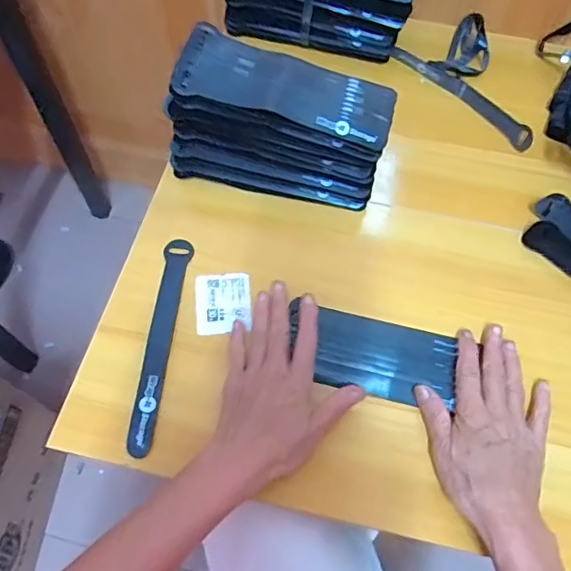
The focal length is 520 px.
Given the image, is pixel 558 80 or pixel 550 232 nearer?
pixel 550 232

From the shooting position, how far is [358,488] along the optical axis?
41.1 cm

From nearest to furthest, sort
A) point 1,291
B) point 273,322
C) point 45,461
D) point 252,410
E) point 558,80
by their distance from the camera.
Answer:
point 252,410 → point 273,322 → point 558,80 → point 45,461 → point 1,291

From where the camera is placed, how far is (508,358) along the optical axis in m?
0.442

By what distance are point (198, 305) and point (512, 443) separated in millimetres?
281

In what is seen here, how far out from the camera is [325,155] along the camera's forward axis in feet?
1.629

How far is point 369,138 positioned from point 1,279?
872 millimetres

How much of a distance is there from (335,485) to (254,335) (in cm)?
13.8

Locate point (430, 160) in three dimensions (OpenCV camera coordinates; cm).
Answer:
(16.0, -13.8, 57.2)

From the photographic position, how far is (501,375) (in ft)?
1.416

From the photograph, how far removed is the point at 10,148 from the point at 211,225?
79.6 cm

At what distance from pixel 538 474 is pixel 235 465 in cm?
22.8

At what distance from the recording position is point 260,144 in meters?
0.499

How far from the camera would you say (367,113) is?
18.88 inches

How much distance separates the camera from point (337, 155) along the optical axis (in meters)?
0.493

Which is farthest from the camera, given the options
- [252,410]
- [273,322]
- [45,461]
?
[45,461]

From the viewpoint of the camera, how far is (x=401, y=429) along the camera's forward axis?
1.395ft

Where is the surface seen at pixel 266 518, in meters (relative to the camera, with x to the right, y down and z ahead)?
(-0.015, 0.180, 0.401)

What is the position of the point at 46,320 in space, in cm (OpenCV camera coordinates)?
(-48.4, 7.2, 105.1)

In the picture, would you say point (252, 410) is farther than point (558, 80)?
No

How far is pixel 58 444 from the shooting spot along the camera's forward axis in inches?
15.97

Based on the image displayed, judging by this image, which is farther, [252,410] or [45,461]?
[45,461]

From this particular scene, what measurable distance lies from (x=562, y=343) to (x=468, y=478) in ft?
0.575
